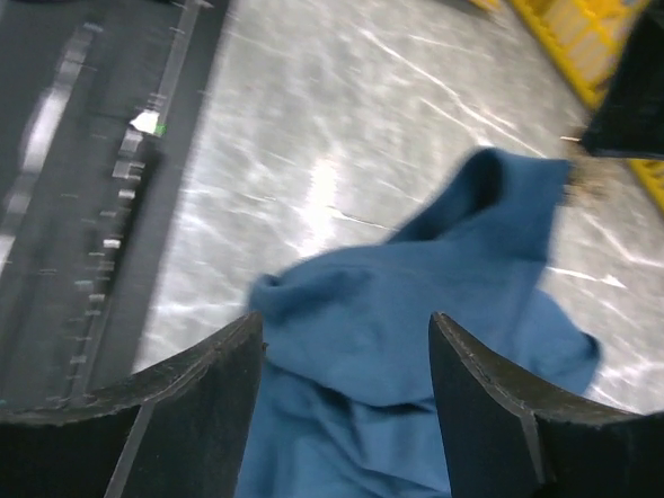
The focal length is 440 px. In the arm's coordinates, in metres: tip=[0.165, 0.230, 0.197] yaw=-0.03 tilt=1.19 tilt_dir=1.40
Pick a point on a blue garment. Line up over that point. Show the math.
Blue garment: at (345, 456)
Going straight down, the gripper lands at: (292, 351)
Error right in the picture ~ 0.030 m
Error up in the picture ~ -0.053 m
Picture right, in the arm's axes = (cos(yaw), sin(yaw)) = (cos(-0.03), sin(-0.03)) = (1.000, -0.030)
Picture up, in the arm's axes = (-sin(yaw), cos(yaw)) = (0.030, 1.000)
Move = error right * picture right + error up * picture up = 0.030 * (1.000, -0.030) + (-0.053) * (0.030, 1.000) = (0.028, -0.054) m
Target = tip + move = (0.165, 0.230) + (0.028, -0.054) = (0.193, 0.176) m
Length of the move = sqrt(0.028**2 + (-0.054)**2) = 0.061 m
Lined up before moving (within 0.02 m)? 0.061 >= 0.02, so no
